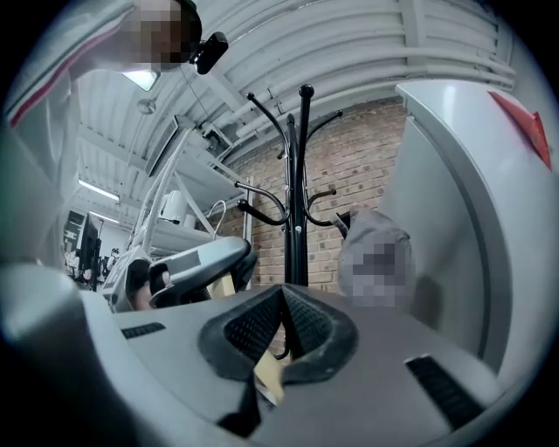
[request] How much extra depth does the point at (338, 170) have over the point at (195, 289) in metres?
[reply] Subtracting the depth of the point at (195, 289) from that of the point at (338, 170) gives 0.729 metres.
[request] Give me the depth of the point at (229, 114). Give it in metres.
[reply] Measured from the camera, the point at (229, 114) is 1.108 metres away.
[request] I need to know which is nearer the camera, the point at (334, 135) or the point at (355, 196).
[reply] Between the point at (334, 135) and the point at (355, 196), the one closer to the camera is the point at (355, 196).
